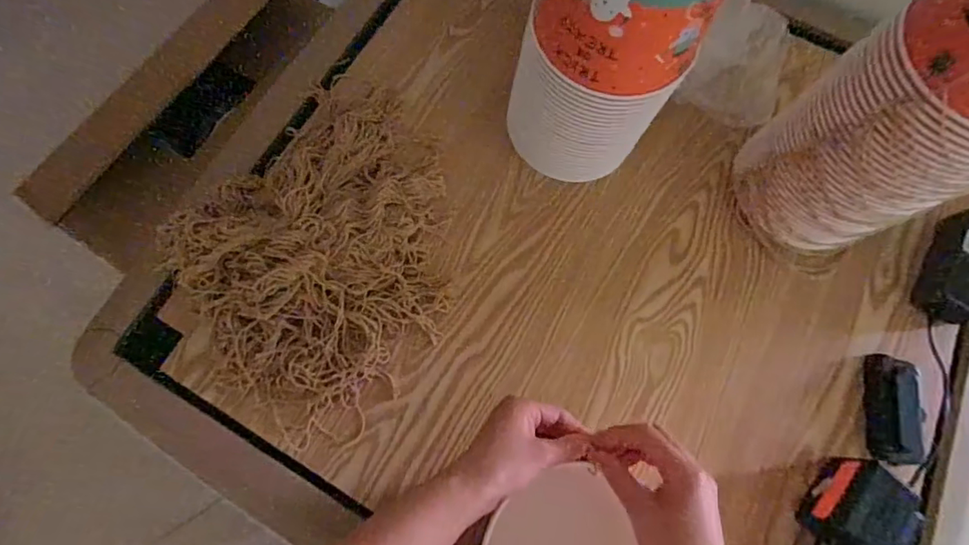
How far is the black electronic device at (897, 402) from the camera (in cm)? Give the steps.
Opposite edges: (892, 356), (894, 465)
Physical span ≈ 11.4 cm
Span in the image = sqrt((894 - 892)^2 + (465 - 356)^2) = 109 px
Focal length ≈ 530 px
Distance from the camera = focal length * physical span / span in the image = 530 * 11.4 / 109 = 55.4 cm
